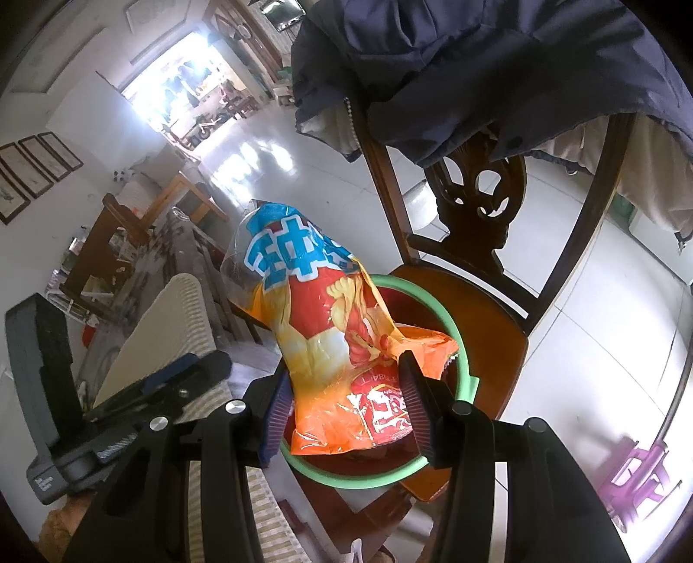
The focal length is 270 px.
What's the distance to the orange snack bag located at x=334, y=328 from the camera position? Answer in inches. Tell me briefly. Maybe 3.9 inches.
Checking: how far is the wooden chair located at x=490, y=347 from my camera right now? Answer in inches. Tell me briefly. Depth: 18.5 inches.
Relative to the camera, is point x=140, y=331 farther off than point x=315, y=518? yes
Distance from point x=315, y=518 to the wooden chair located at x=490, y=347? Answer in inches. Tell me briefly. About 17.3 inches apart.
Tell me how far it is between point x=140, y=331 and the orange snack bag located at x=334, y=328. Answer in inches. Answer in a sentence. That's roughly 19.9 inches.
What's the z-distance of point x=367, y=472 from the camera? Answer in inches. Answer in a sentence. I'd say 8.8 inches.
